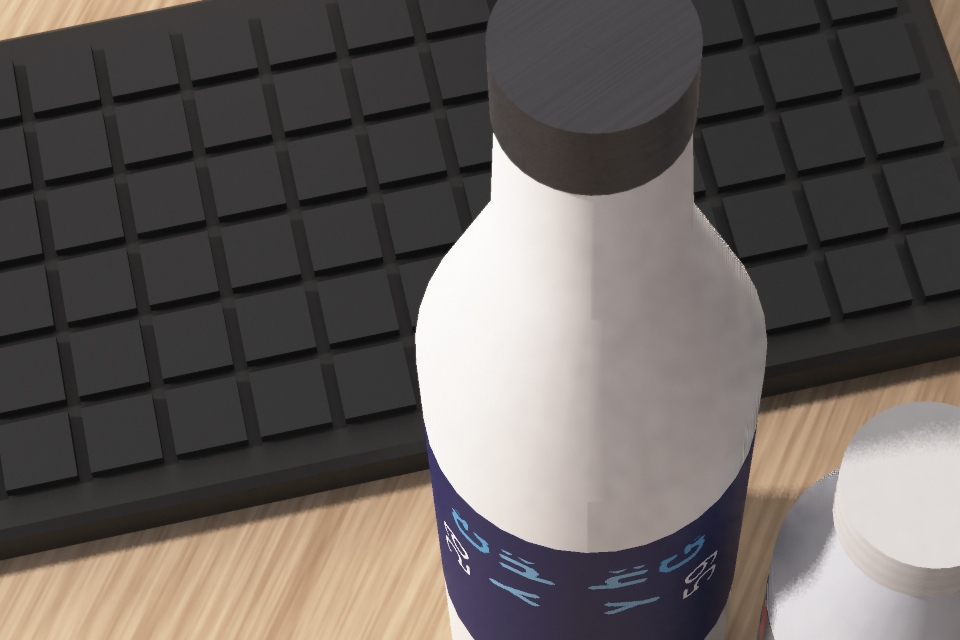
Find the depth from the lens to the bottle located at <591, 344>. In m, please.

0.39 m

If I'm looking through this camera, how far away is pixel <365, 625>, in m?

0.56 m

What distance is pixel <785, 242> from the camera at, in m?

0.58 m

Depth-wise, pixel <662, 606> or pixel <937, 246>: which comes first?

pixel <662, 606>

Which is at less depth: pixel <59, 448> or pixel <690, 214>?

pixel <690, 214>

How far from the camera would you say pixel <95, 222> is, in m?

0.59 m

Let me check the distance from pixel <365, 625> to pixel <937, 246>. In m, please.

0.15 m

